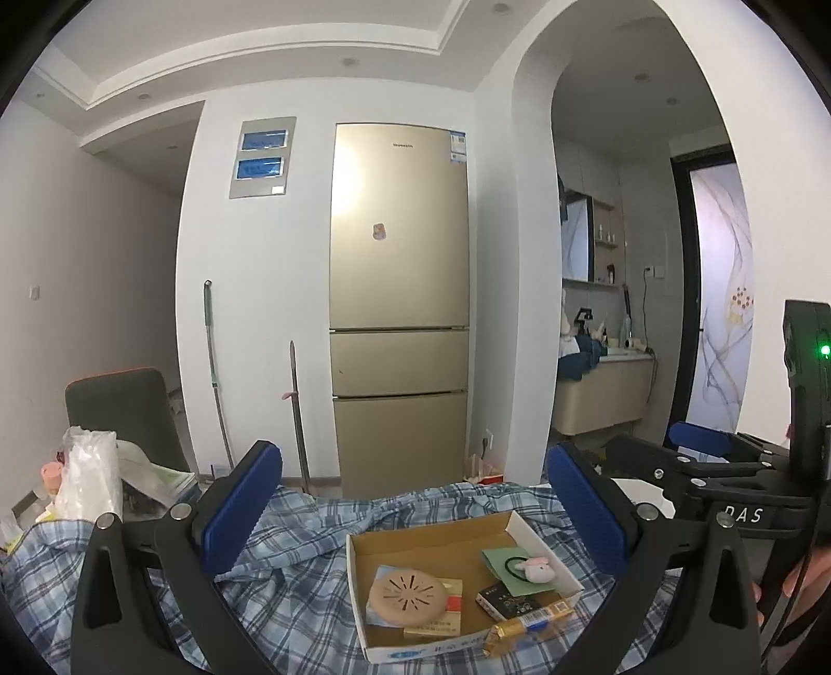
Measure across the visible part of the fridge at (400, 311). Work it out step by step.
Actual size ≈ 51.3 cm
Opposite edges: (330, 310), (468, 312)
Size in the image = √((468 − 330)² + (312 − 310)²) = 138 px
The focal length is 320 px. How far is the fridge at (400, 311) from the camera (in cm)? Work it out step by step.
Depth = focal length × actual size / size in the image = 320 × 51.3 / 138 = 119.0 cm
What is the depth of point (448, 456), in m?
1.277
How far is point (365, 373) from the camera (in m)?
1.155
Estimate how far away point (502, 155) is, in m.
1.328
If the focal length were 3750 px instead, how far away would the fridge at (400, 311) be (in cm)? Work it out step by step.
Depth = focal length × actual size / size in the image = 3750 × 51.3 / 138 = 1394.0 cm
